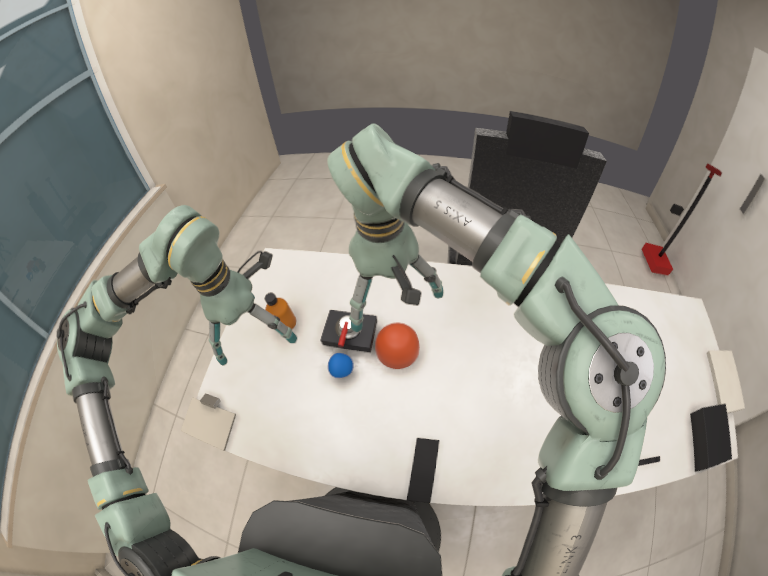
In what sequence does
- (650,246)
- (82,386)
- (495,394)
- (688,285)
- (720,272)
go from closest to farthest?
(82,386) → (495,394) → (720,272) → (688,285) → (650,246)

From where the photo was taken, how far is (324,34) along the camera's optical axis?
3.055 m

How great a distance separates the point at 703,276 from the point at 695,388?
1.693 metres

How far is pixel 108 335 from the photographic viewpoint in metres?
0.326

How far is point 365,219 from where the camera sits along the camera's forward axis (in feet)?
1.026

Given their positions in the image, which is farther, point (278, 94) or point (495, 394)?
point (278, 94)

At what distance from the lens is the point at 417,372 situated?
81.5cm

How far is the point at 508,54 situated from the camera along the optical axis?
113.60 inches

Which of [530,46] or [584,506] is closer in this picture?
[584,506]

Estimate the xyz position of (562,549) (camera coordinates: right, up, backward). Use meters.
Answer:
(0.139, -0.204, -0.138)

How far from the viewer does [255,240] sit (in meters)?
2.310

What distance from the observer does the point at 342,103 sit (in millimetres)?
3966

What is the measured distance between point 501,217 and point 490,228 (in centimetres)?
1.3

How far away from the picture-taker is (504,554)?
95.1 cm

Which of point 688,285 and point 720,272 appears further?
point 688,285

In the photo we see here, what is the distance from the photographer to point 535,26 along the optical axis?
96.05 inches

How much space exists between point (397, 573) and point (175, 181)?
2330mm

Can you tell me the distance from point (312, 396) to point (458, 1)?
4388 mm

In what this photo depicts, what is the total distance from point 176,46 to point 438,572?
2.740 metres

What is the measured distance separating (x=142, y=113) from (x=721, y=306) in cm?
422.0

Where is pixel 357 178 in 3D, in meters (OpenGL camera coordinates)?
(-0.024, 0.099, -0.258)

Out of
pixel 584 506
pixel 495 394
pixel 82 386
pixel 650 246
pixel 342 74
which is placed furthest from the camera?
pixel 342 74

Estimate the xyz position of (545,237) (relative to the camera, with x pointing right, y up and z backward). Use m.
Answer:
(0.116, 0.036, -0.192)
